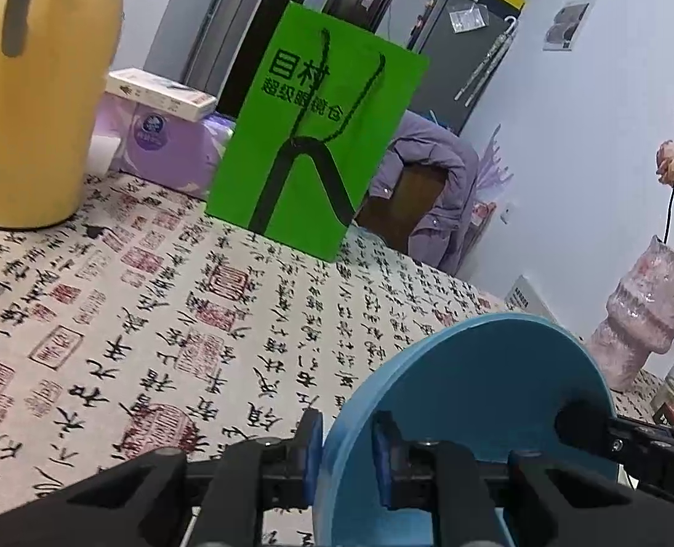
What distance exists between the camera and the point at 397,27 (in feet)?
14.102

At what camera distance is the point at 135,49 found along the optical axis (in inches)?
90.92

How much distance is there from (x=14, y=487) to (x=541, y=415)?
26.6 centimetres

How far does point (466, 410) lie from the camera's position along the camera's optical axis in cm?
18.8

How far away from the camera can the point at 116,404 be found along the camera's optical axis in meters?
0.256

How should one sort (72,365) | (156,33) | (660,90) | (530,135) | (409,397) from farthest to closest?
(156,33) → (530,135) → (660,90) → (72,365) → (409,397)

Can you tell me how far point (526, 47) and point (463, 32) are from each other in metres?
0.503

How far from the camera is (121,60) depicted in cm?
232.9

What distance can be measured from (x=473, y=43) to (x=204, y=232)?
115.20 inches

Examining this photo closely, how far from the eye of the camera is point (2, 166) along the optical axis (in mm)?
314

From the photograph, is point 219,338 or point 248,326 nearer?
point 219,338

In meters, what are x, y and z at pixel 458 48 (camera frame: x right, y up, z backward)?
(0.803, 1.535, -2.777)

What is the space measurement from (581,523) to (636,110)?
1714mm

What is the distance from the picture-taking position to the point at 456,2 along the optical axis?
2637mm

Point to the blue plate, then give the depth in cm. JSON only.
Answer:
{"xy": [474, 389], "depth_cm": 18.4}

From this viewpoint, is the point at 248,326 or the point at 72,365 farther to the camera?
the point at 248,326

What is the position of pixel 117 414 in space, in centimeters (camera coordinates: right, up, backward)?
(-13.5, -8.4, -25.0)

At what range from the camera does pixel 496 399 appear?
0.188 metres
